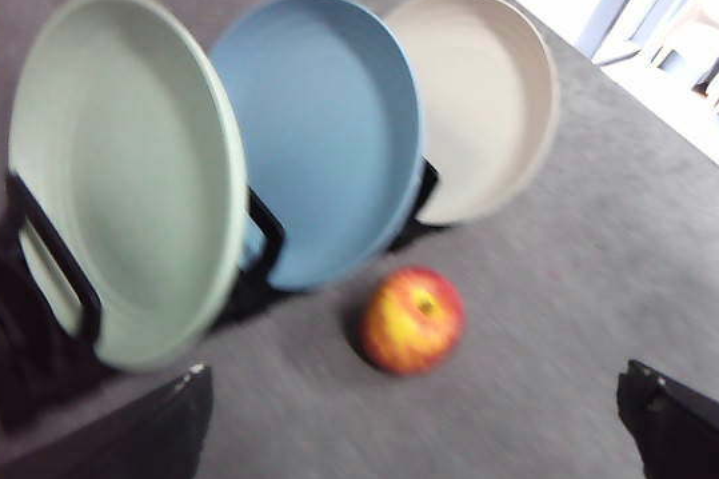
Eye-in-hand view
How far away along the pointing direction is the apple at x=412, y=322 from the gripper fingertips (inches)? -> The apple at x=412, y=322 is 10.0 in ahead.
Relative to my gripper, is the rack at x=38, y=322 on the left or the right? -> Left, no doubt.
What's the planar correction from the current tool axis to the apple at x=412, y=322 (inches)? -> It's 0.2 in to the left and 4.3 in down.
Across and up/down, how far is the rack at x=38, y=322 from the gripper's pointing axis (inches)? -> The sideways and vertical offset from the gripper's axis to the rack at x=38, y=322 is 8.8 in to the left and 3.4 in down.
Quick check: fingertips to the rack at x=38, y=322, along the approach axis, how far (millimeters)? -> About 207 mm along the axis.
